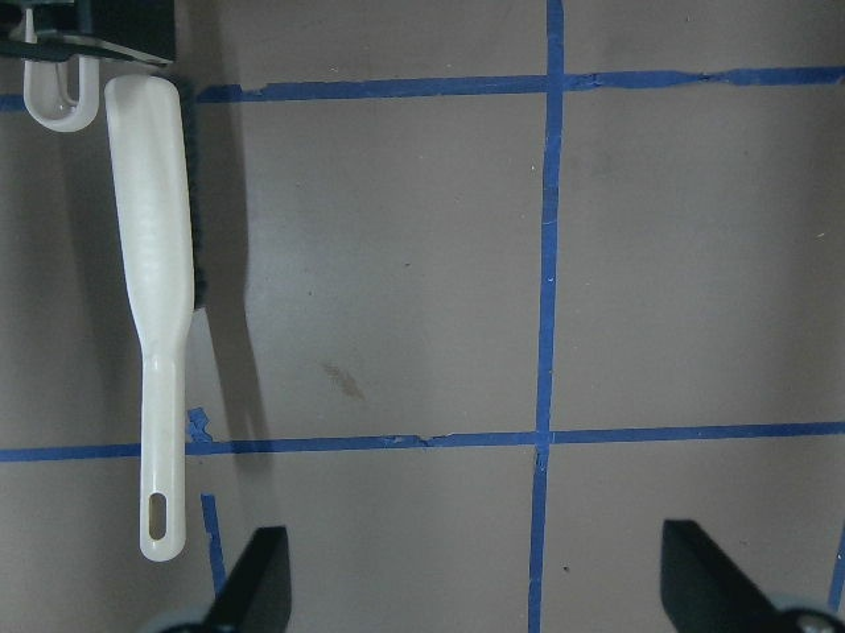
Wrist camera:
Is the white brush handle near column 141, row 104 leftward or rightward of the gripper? left
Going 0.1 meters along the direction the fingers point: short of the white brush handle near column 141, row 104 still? yep
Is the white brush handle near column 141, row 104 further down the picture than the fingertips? nope
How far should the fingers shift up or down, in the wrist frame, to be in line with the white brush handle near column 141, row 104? up: 0.150 meters
